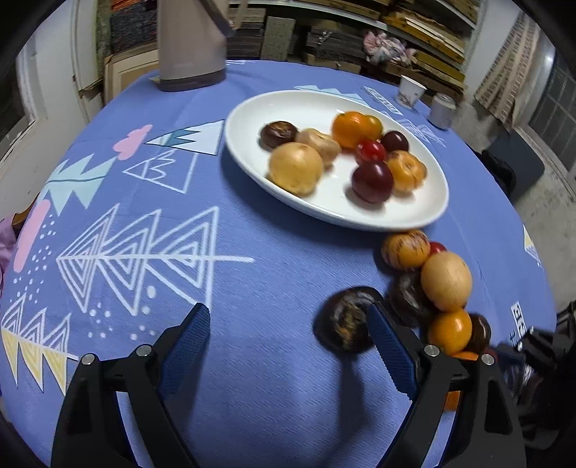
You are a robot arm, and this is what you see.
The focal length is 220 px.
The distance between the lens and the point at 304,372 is 12.0cm.
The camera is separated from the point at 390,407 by 10.9cm.
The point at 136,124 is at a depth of 24.7cm.
